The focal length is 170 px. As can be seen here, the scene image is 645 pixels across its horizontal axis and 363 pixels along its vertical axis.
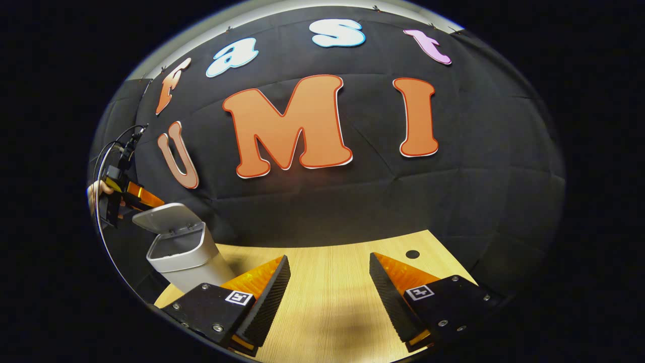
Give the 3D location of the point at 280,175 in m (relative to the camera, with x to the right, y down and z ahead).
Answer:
(-0.140, -0.040, 0.526)

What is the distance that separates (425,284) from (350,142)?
47.3cm

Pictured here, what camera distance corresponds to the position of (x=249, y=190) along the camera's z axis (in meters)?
0.548

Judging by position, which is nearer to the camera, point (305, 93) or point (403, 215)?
point (305, 93)

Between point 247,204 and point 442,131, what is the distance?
2.634 ft

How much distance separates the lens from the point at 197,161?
499mm

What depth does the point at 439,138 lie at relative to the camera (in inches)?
18.72

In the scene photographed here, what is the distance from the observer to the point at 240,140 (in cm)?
47.0

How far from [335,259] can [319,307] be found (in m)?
0.240

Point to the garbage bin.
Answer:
[184, 259]

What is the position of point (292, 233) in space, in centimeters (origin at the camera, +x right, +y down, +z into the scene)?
(-12.3, 21.8, 62.9)

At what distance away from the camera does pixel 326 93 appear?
42.2 cm

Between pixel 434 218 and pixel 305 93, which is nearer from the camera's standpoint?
pixel 305 93

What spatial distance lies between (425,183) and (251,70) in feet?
2.534

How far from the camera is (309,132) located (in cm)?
47.0

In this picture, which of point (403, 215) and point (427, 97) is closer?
point (427, 97)

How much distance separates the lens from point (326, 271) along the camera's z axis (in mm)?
523

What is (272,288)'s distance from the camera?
90 millimetres

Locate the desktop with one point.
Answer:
[332, 312]
